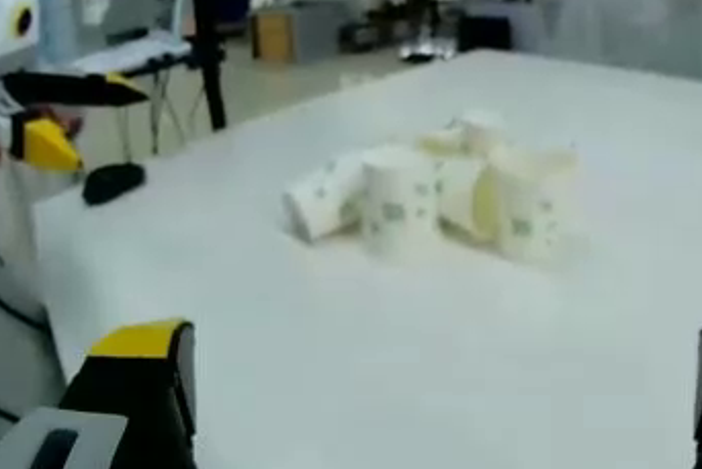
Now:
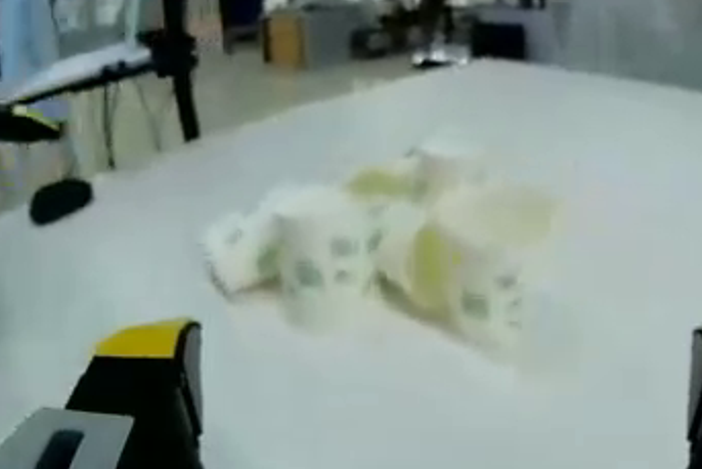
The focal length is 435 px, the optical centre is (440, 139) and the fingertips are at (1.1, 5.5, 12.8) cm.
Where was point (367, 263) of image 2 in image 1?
[434, 204]
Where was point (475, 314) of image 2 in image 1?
[522, 234]
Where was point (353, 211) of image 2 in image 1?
[424, 164]
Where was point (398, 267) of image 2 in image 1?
[459, 206]
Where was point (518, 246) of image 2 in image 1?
[552, 182]
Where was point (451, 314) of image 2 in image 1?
[499, 240]
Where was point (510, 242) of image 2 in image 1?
[547, 179]
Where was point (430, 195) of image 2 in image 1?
[477, 153]
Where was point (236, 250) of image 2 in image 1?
[323, 200]
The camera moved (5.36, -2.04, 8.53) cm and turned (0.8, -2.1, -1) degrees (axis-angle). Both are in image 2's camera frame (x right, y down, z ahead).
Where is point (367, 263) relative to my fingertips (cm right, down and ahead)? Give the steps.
Match in image 1: (434, 204)
Lens distortion: small
Corrected for the turn = (434, 204) rotated by (-0.8, 2.1, 1) degrees = (449, 210)
Parallax in x = 449 - 367 = 82 px
Pixels from centre = 449 - 440 = 9 px
Depth = (focal length * move right - pixels from centre * move ahead) / parallax = (435 * 5.36 - 9 * 8.53) / 82 = (2331.6 - 76.77) / 82 = 2254.83 / 82 = 27.5 cm
Right of the camera ≈ -4.8 cm
Down from the camera ≈ 8.1 cm
Offset = (right, down, depth) - fingertips = (-4.8, 8.1, 27.5) - (1.1, 5.5, 12.8) = (-5.9, 2.6, 14.7) cm
Between the fingers? no
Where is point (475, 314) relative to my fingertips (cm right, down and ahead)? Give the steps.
Match in image 1: (522, 234)
Lens distortion: too large to triangulate
Depth by eye ≈ 24.0 cm
Right of the camera ≈ 2.1 cm
Down from the camera ≈ 10.3 cm
Offset = (right, down, depth) - fingertips = (2.1, 10.3, 24.0) - (1.1, 5.5, 12.8) = (1.0, 4.8, 11.2) cm
Between the fingers? no
